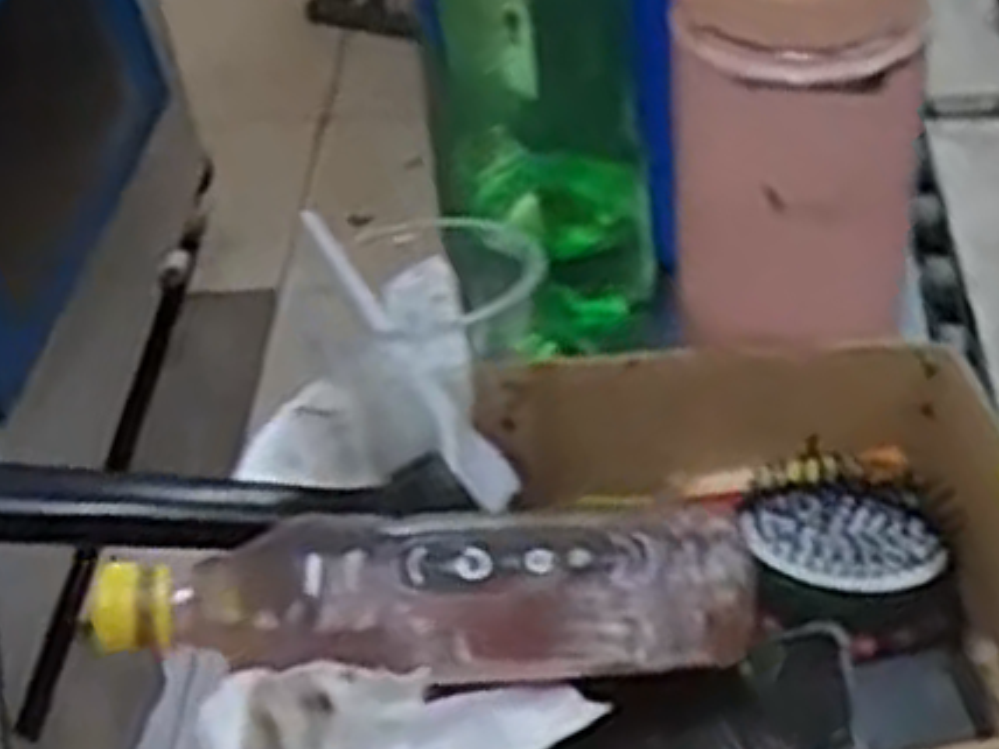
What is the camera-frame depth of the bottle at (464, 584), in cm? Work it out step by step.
Edges: (87, 609), (756, 592)
Actual size parallel to the image plane ≈ 22.8 cm
Size in pixels = √((756 - 87)² + (609 - 592)²) = 669 px
Focal length ≈ 1640 px
Distance from the camera = focal length · actual size / size in pixels = 1640 · 22.8 / 669 = 55.9 cm
